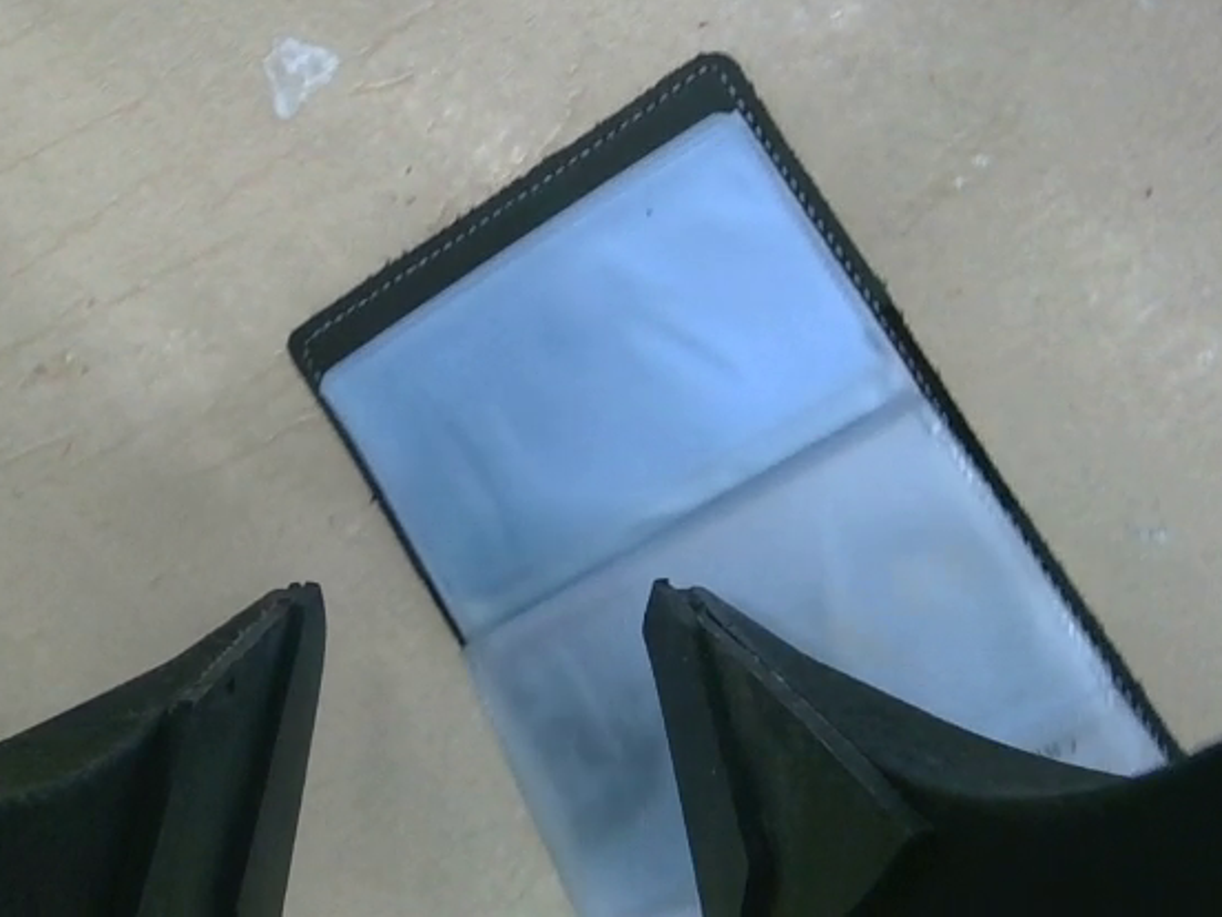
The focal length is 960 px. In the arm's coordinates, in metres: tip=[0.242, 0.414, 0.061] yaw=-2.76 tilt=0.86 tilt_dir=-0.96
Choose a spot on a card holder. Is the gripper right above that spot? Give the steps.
Card holder: pixel (625, 384)
Where the gripper would land: (531, 606)
Error right in the image ≈ 0.018 m
Error up in the image ≈ 0.041 m
Image right, in the arm's axes = (cos(yaw), sin(yaw)) = (cos(-2.76), sin(-2.76)) = (-0.928, -0.372)
Image up, in the arm's axes = (-sin(yaw), cos(yaw)) = (0.372, -0.928)
Move = error right × image right + error up × image up = 0.018 × (-0.928, -0.372) + 0.041 × (0.372, -0.928) = (-0.001, -0.045) m
New position = tip + move = (0.242, 0.414) + (-0.001, -0.045) = (0.241, 0.369) m
Distance to move = √((-0.001)² + (-0.045)²) = 0.045 m
Lined up (within 0.02 m)? 0.045 ≥ 0.02, so no
